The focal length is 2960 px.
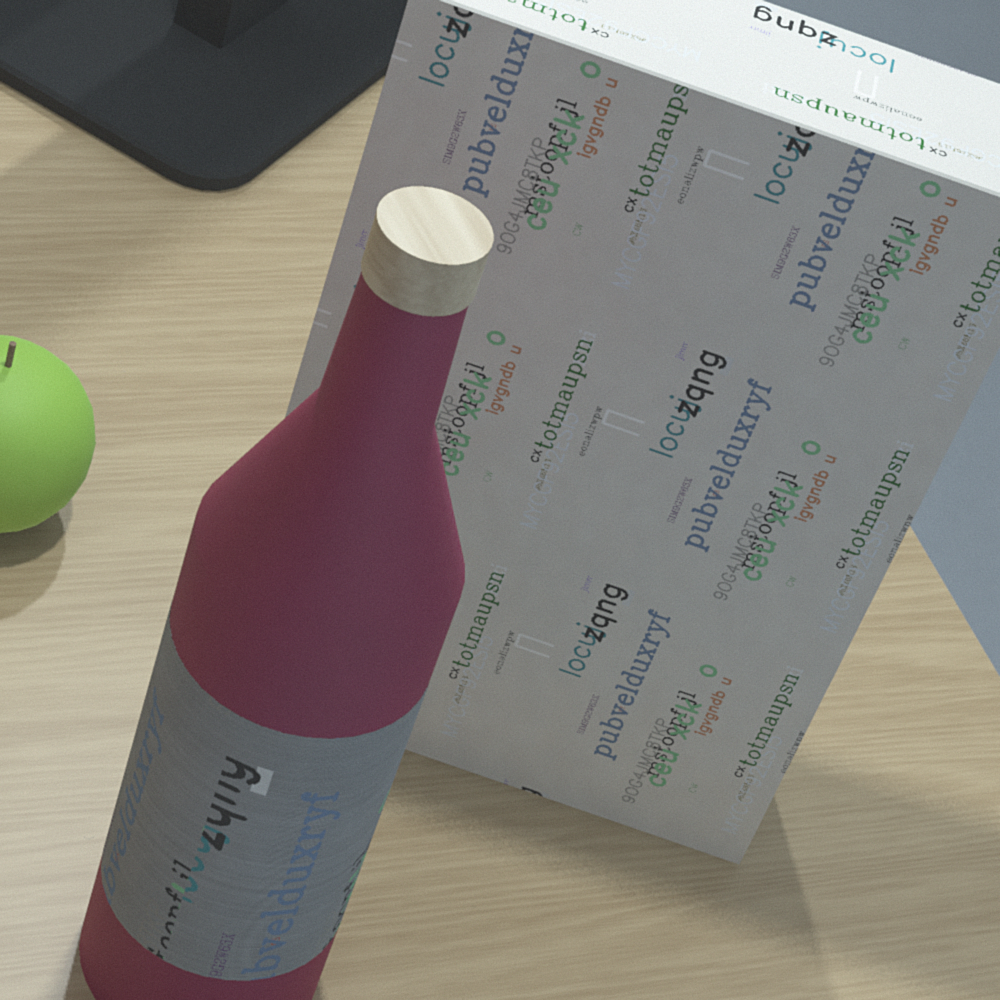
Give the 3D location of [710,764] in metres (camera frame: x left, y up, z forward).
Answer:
(-0.071, -0.089, 0.996)

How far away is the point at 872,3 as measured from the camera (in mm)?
2955

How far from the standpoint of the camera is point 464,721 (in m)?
1.006

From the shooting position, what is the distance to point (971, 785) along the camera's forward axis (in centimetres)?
108.4

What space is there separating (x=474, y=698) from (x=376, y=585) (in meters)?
0.223

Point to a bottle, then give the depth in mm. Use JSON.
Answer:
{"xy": [296, 650], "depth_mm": 786}

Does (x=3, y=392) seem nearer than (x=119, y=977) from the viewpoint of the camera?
No

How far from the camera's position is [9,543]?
1042 mm

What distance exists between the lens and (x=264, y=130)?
4.066 ft

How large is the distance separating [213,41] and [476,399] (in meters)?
0.409

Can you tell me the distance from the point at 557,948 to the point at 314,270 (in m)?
0.340

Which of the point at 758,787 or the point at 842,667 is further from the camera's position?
the point at 842,667

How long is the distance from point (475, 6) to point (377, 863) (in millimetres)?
302

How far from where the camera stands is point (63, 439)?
101.1 cm

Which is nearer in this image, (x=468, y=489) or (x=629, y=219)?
(x=629, y=219)

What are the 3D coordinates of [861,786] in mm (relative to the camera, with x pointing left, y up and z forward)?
(-130, -103, 1068)

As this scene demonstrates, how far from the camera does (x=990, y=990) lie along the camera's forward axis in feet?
3.326

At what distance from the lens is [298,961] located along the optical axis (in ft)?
2.914
